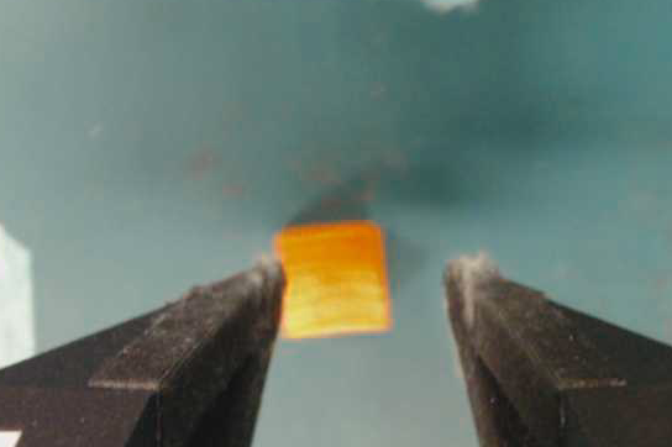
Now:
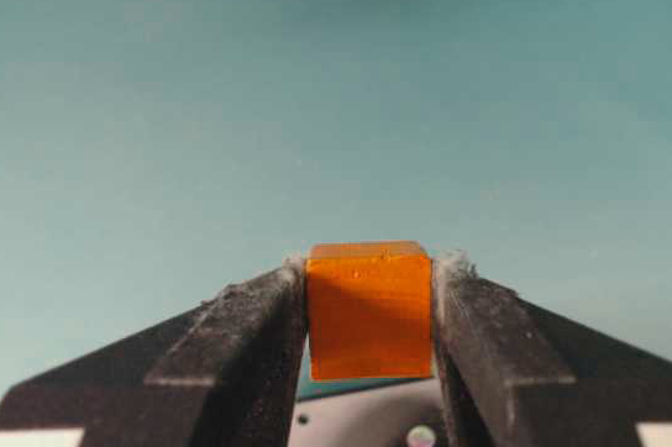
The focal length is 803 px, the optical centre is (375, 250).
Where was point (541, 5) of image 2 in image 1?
out of view
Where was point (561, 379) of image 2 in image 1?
on the gripper
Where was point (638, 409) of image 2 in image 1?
on the gripper
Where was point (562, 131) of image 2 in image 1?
out of view
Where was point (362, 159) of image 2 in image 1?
out of view
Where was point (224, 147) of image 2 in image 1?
out of view
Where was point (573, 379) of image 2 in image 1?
on the gripper
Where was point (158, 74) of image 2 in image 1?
out of view
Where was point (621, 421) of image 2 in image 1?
on the gripper
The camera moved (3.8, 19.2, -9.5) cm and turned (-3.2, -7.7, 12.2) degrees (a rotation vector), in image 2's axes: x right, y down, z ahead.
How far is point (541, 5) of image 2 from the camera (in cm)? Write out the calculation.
Match in image 1: out of view, so can't triangulate
Depth ≈ 30.2 cm
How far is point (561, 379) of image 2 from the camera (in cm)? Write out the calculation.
Match in image 1: it moves with the camera, so can't triangulate
Depth ≈ 9.0 cm
